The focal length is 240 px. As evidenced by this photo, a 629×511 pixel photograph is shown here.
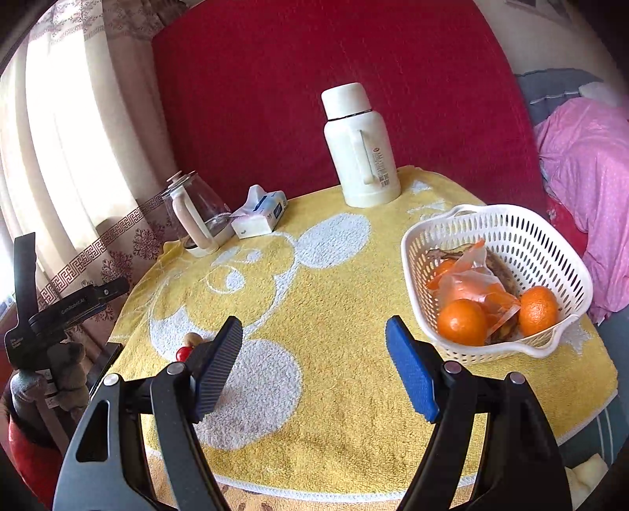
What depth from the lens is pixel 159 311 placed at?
40.0cm

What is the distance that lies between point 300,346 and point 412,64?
108.7 cm

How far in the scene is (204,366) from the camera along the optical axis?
0.078 metres

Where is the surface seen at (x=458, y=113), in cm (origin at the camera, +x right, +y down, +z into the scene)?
(60.8, -59.9, 73.0)

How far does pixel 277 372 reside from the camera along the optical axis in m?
0.230

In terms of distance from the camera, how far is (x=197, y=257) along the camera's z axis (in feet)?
1.804

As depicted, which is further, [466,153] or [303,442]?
[466,153]

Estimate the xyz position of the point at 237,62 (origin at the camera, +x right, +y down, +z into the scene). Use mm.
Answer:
(-342, -903, 809)

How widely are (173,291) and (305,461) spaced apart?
1.392 ft

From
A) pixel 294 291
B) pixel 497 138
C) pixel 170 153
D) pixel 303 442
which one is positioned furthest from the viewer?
pixel 170 153

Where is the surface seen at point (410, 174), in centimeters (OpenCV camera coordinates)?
(23.1, -19.4, 50.7)

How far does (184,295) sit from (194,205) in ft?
0.714

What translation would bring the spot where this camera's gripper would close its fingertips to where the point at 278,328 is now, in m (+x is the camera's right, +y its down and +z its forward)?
(-0.041, 0.048, 0.154)

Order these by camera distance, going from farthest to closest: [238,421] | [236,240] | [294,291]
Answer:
[236,240]
[294,291]
[238,421]

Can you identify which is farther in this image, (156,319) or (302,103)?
(302,103)

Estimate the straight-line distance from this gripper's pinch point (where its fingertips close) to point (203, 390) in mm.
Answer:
72

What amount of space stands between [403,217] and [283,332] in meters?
0.266

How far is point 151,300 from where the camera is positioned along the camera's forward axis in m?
0.456

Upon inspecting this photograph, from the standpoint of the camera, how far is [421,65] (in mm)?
684

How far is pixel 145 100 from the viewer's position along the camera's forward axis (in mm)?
809

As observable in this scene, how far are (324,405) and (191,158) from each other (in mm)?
1255

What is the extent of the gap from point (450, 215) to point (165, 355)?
0.428 m

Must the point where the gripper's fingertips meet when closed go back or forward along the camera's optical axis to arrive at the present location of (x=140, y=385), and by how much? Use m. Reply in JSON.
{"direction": "back", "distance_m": 0.064}

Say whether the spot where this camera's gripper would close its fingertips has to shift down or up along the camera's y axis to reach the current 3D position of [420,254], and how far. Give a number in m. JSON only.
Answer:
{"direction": "up", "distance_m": 0.040}

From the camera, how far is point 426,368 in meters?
0.075

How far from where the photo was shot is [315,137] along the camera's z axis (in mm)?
923

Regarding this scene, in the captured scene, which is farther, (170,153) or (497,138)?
(170,153)
